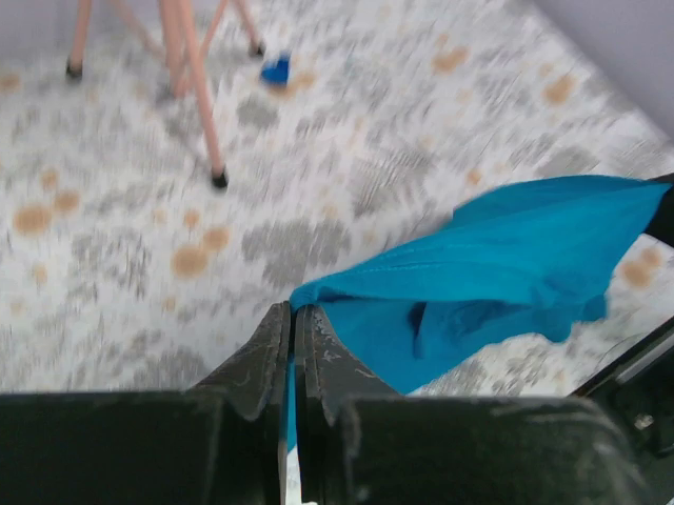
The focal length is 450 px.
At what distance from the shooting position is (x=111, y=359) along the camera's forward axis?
1.434 ft

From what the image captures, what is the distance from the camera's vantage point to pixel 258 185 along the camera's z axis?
558 mm

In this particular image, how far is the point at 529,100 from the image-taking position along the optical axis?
2.350 feet

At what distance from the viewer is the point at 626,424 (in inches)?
20.09

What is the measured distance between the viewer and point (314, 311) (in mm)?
129

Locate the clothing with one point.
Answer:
(500, 253)

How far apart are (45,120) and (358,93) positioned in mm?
416

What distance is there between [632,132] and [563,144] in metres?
0.13

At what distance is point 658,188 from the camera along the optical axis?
0.818ft

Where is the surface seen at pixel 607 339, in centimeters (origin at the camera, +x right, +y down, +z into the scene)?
(32.3, 10.4, 56.0)

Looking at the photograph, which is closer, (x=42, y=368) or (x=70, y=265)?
(x=42, y=368)

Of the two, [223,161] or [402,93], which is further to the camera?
[402,93]

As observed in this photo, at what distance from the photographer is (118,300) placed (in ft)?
1.52

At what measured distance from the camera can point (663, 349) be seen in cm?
56.7

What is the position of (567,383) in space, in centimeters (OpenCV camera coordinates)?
(25.9, 14.9, 52.5)

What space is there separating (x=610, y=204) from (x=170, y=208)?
1.432 ft

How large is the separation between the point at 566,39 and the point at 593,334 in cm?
53.1

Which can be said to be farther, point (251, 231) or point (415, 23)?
point (415, 23)
